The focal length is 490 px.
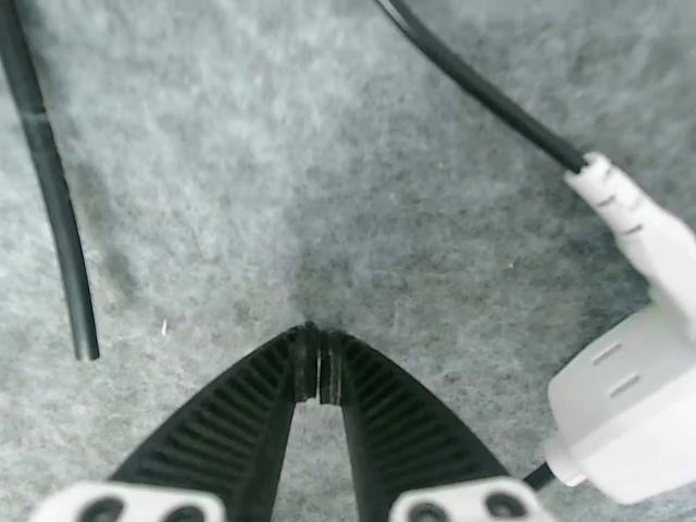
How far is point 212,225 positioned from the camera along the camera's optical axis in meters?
0.11

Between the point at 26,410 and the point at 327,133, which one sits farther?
the point at 26,410

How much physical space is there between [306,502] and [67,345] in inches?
3.40

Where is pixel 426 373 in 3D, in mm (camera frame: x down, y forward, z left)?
(30, 128, -22)

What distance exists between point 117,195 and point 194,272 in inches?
0.94

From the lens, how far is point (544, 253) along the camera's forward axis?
4.25 inches

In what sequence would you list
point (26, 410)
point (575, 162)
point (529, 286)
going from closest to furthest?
point (575, 162) → point (529, 286) → point (26, 410)

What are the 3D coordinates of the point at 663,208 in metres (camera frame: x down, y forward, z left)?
(-0.010, 0.101, -0.066)

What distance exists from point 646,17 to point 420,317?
0.241ft

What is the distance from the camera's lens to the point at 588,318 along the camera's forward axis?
4.56 inches

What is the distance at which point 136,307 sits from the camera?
124mm

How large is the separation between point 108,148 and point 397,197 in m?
0.06

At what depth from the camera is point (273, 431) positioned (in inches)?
3.71

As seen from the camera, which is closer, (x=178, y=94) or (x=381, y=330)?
(x=178, y=94)

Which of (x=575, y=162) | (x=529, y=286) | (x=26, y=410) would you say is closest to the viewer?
(x=575, y=162)

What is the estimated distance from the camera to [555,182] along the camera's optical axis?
100mm

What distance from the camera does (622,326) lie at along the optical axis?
113 millimetres

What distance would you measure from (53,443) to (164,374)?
0.166 feet

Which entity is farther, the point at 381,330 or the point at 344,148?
the point at 381,330

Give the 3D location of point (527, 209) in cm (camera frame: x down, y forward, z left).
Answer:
(-1.0, 10.3, -3.9)

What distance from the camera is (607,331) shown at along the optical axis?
4.61 inches

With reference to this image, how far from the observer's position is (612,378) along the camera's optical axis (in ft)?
0.34

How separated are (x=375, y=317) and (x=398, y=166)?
0.126 ft
